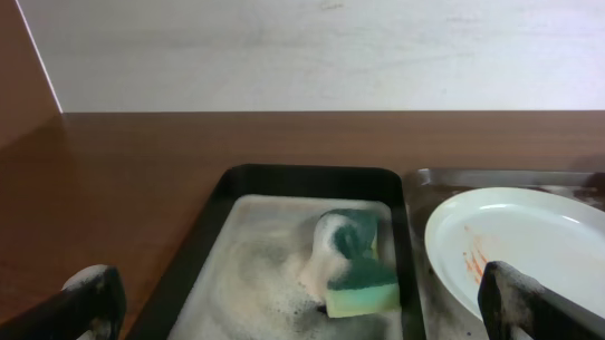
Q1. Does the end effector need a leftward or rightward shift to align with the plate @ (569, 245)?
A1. Right.

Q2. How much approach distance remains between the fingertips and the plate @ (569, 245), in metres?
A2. 0.182 metres.

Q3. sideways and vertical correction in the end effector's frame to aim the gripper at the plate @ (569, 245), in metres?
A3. Right 0.238 metres and down 0.139 metres.

